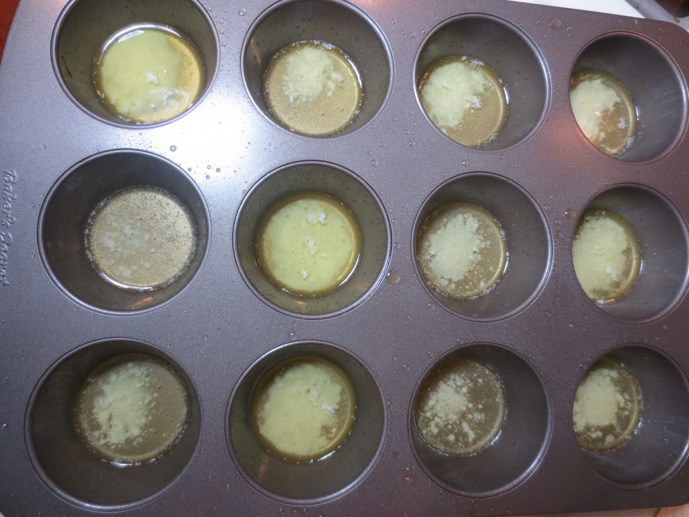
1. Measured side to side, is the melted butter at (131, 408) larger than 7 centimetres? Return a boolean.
false
